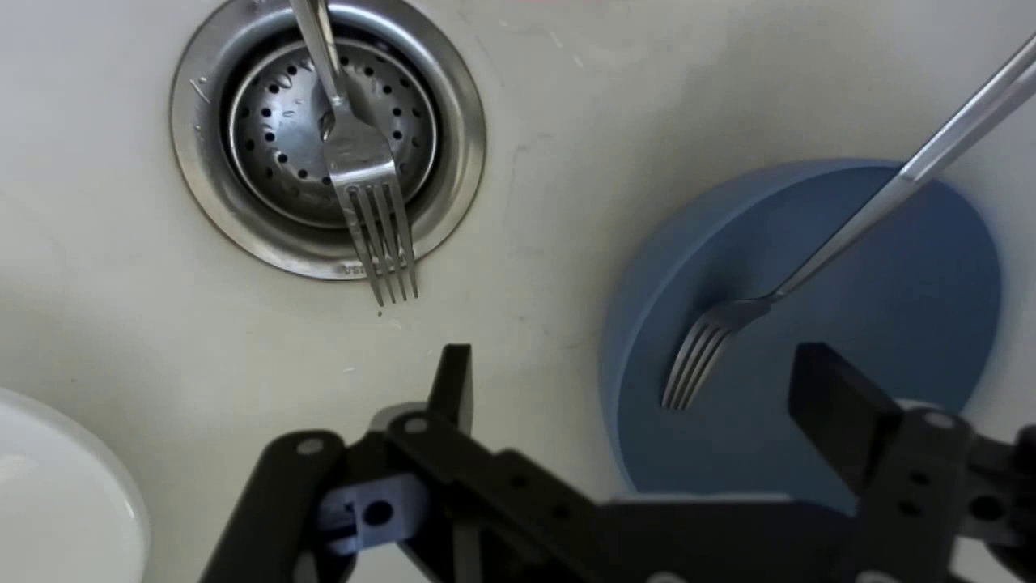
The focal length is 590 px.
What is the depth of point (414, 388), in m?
0.279
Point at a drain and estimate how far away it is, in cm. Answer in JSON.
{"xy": [249, 110], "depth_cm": 21.8}
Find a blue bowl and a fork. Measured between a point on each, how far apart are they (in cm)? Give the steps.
Blue bowl: pixel (901, 302), depth ≈ 26.9 cm
Fork: pixel (358, 152), depth ≈ 23.2 cm
Difference across the image ≈ 24.3 cm
Depth difference = 26.9 - 23.2 = 3.7 cm
Total distance = √(difference across the image² + depth difference²) = √(24.3² + 3.7²) = 24.6 cm
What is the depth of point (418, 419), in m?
0.116
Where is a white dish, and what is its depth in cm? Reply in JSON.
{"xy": [74, 515], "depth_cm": 21.5}
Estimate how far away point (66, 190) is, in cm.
20.7
